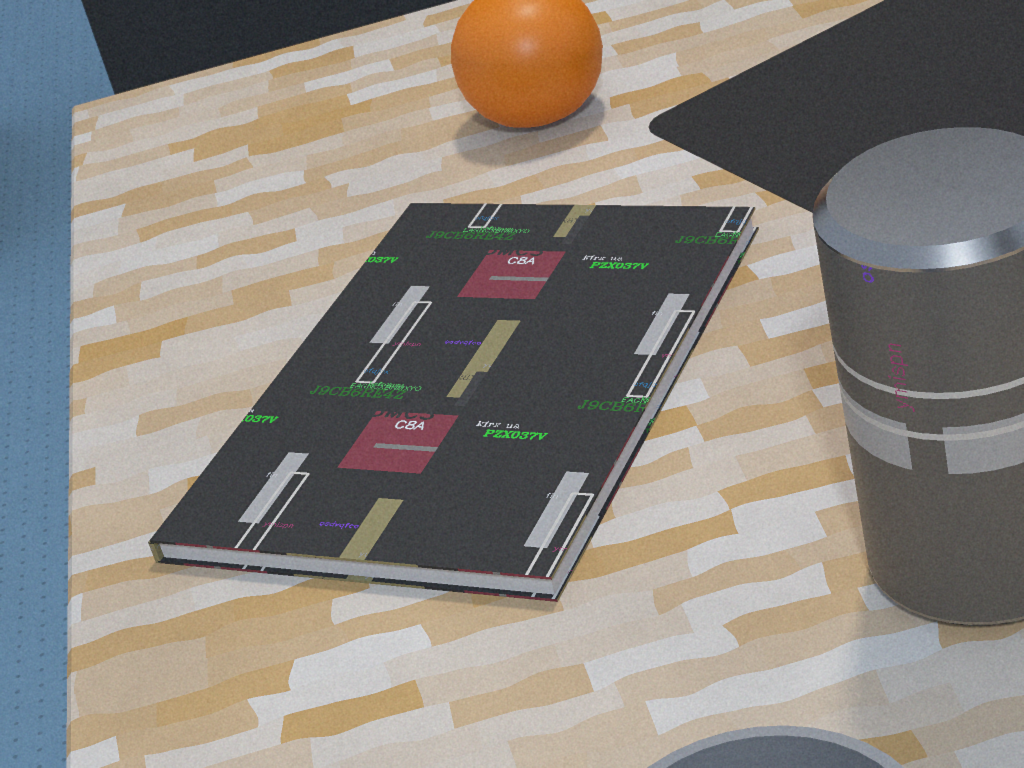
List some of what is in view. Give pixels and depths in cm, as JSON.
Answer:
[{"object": "book", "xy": [466, 400], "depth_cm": 71.4}]

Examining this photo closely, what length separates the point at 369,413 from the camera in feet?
2.364

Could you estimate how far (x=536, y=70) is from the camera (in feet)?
2.795

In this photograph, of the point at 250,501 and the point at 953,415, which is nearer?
the point at 953,415

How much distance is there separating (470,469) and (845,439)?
0.386ft

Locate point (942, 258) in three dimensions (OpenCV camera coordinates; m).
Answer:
(0.103, -0.030, 0.518)

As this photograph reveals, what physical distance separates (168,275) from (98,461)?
123 millimetres

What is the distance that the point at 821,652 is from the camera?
1.938ft

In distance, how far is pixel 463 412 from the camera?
2.325 feet

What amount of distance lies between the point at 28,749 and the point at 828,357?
1236 millimetres

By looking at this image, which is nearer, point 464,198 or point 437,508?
point 437,508

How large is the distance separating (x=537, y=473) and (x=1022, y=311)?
0.628 feet

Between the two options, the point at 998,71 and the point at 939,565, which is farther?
the point at 998,71

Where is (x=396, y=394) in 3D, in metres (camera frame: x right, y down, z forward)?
(-0.039, 0.004, 0.726)

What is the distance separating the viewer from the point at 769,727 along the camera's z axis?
461 millimetres

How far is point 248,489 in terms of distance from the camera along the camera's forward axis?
2.293 feet

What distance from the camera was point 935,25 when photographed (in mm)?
885

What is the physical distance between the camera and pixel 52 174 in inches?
106.50
